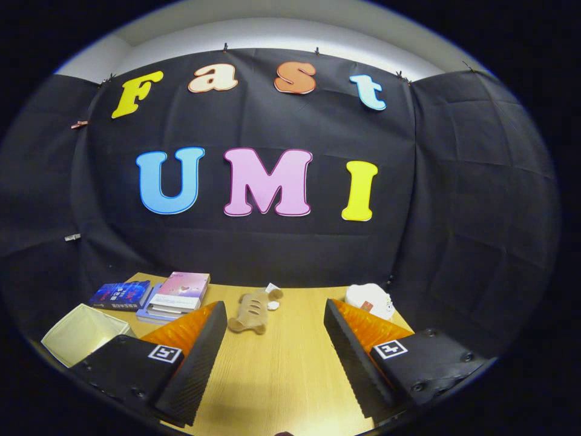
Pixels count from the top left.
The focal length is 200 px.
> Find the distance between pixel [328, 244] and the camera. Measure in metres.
0.87m
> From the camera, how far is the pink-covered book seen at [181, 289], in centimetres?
56cm
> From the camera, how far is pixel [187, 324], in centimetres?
9cm
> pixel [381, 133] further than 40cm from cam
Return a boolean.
true
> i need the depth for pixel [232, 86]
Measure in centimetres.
69cm
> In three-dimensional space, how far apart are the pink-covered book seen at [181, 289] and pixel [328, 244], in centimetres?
64cm
